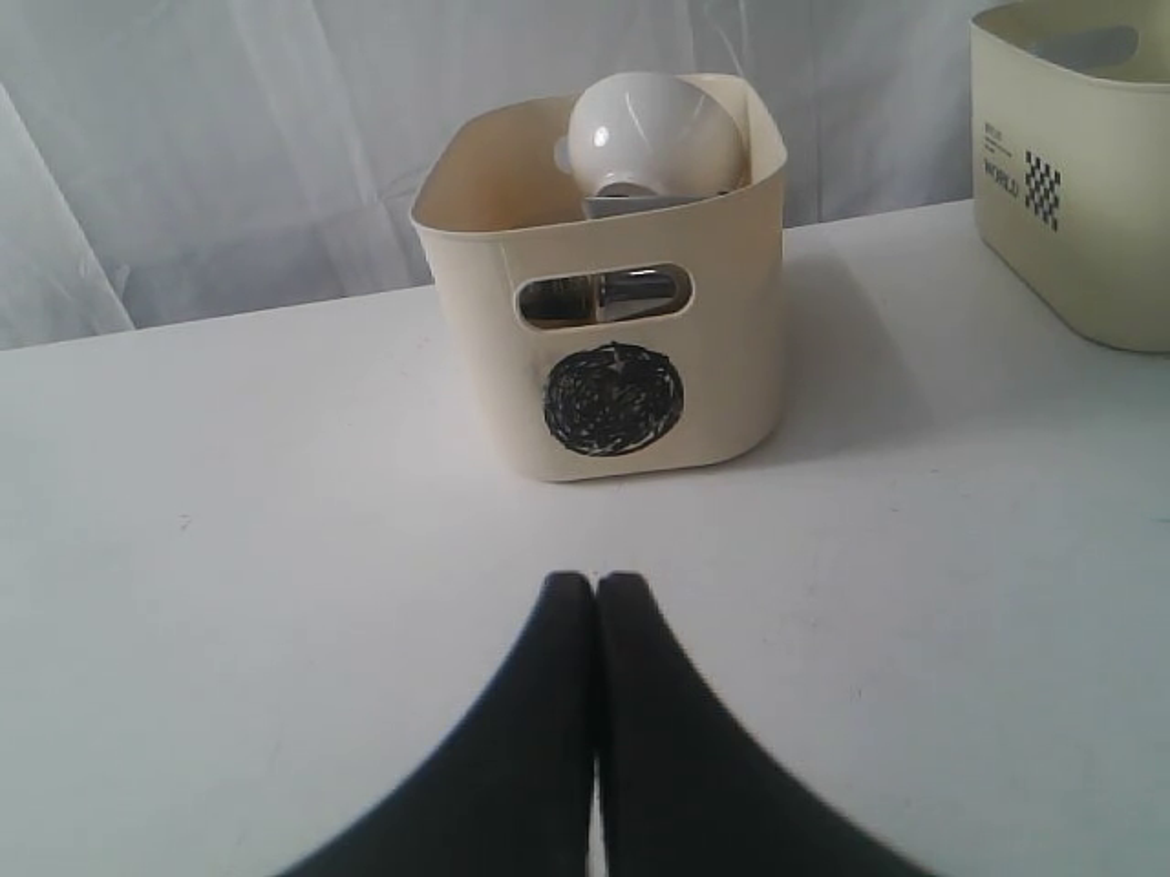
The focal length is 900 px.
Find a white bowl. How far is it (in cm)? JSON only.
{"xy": [648, 132], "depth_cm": 50.7}
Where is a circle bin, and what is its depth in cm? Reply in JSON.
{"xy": [668, 391], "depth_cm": 42.1}
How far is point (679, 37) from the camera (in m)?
0.70
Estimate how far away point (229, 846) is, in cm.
30.8
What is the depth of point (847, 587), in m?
0.37
